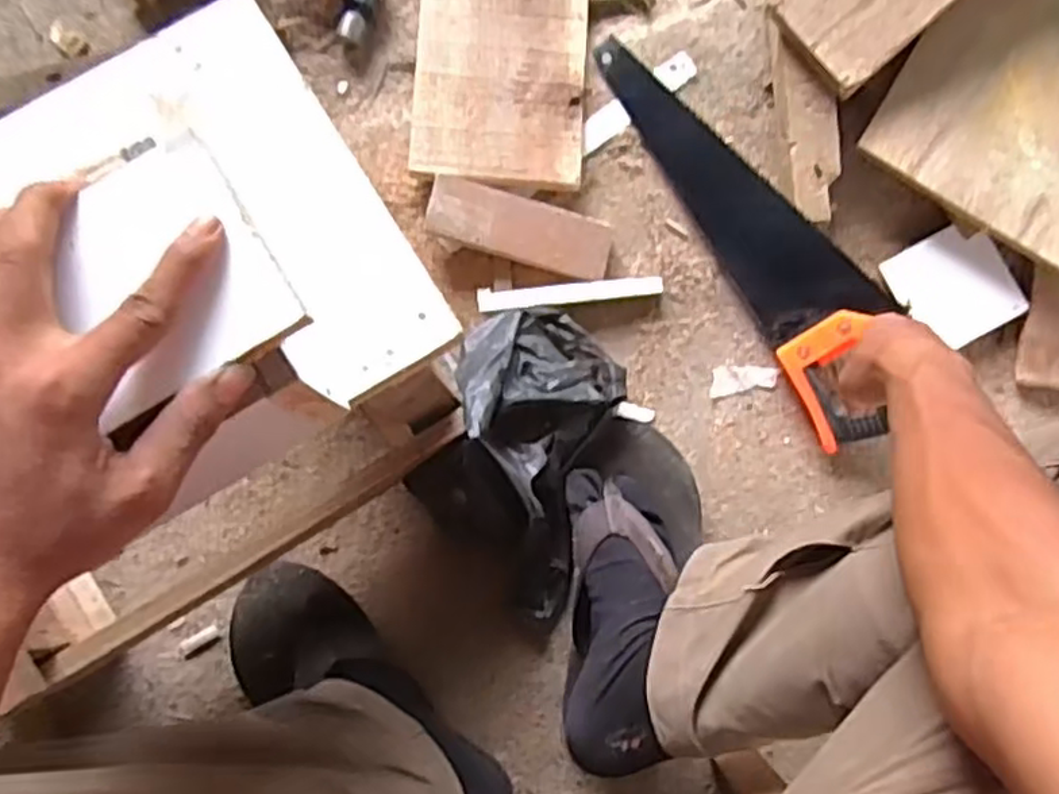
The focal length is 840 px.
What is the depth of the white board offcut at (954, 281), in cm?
73.4
